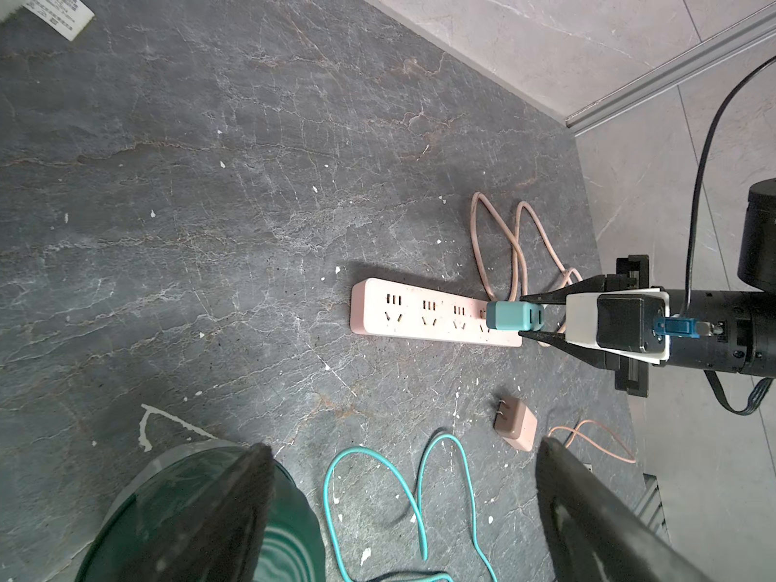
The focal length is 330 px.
Left or right of the gripper: the teal charger located at column 510, row 316?
=> Right
Distance the end effector must still advance to draw level with the pink power strip located at column 394, row 310?
=> About 17.9 cm
Is the pink power strip located at column 394, row 310 left or right of the gripper, and by how much?
=> Left 0.9 cm
how far in front of the tool tip is the teal charger located at column 510, row 316, along the approach
=> About 20.8 cm
